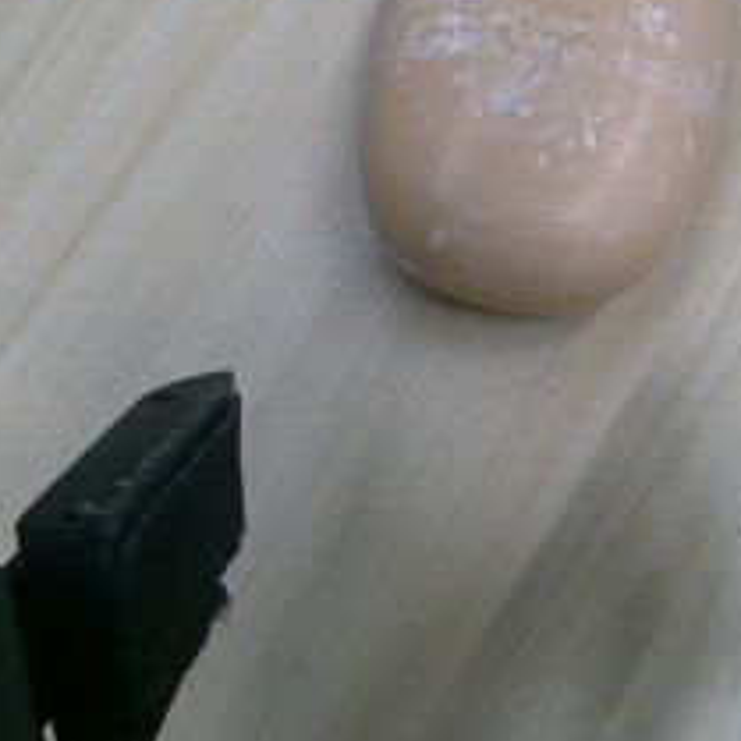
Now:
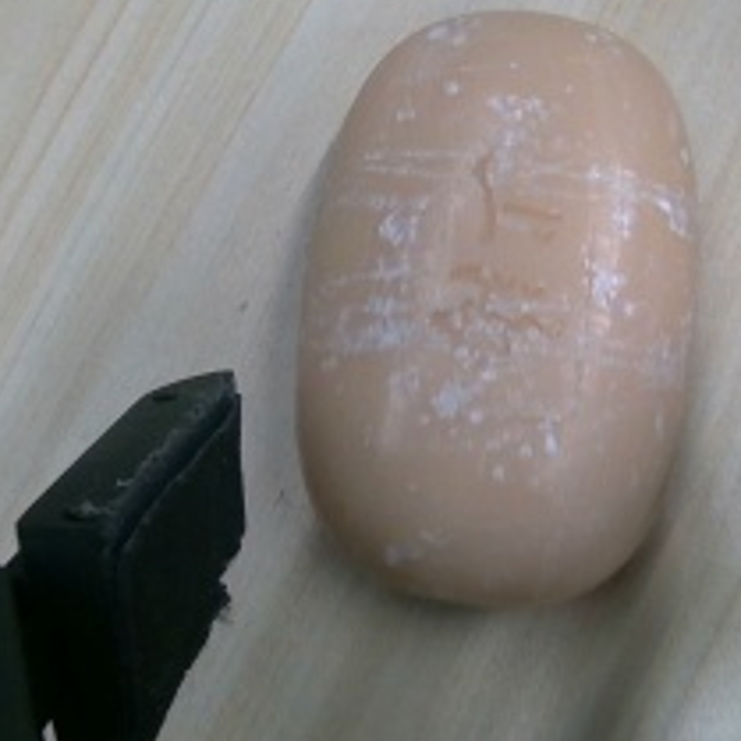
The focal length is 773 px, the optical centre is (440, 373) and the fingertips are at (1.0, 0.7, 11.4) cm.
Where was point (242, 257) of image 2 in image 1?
[318, 28]
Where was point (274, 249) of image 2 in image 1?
[348, 22]
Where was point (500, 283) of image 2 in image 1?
[557, 6]
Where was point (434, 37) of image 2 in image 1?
out of view
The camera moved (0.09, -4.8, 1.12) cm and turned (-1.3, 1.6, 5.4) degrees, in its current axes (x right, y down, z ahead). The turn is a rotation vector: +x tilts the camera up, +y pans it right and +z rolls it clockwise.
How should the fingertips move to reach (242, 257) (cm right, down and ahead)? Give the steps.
Match in image 1: (318, 28)
Lens distortion: small
Without the rotation = (318, 28) rotated by (1.3, -1.6, -5.4) degrees = (261, 19)
Parallax in y = 19 - 257 = -238 px
Pixels from centre = 19 - 373 = -354 px
Depth = (focal length × move down - pixels from centre × move ahead) / parallax = (773 × (-4.8) - (-354) × 1.12) / (-238) = (-3710.4 - (-396.48)) / (-238) = -3313.92 / (-238) = 13.9 cm
Right of the camera = (x - centre x) × depth / focal length = (242 - 440) × 13.9 / 773 = -3.6 cm
Down from the camera = (y - centre y) × depth / focal length = (257 - 373) × 13.9 / 773 = -2.1 cm
Offset = (right, down, depth) - fingertips = (-3.6, -2.1, 13.9) - (1.0, 0.7, 11.4) = (-4.6, -2.8, 2.5) cm
Between the fingers? no
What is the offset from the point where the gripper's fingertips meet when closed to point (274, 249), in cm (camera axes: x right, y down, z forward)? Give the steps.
Match in image 1: (348, 22)
Lens distortion: small
Without the rotation = (348, 22) rotated by (1.3, -1.6, -5.4) degrees = (291, 11)
Parallax in y = 11 - 249 = -238 px
Pixels from centre = 11 - 373 = -362 px
Depth = (focal length × move down - pixels from centre × move ahead) / parallax = (773 × (-4.8) - (-362) × 1.12) / (-238) = (-3710.4 - (-405.44)) / (-238) = -3304.96 / (-238) = 13.9 cm
Right of the camera = (x - centre x) × depth / focal length = (274 - 440) × 13.9 / 773 = -3.0 cm
Down from the camera = (y - centre y) × depth / focal length = (249 - 373) × 13.9 / 773 = -2.2 cm
Offset = (right, down, depth) - fingertips = (-3.0, -2.2, 13.9) - (1.0, 0.7, 11.4) = (-4.0, -2.9, 2.5) cm
Between the fingers? no
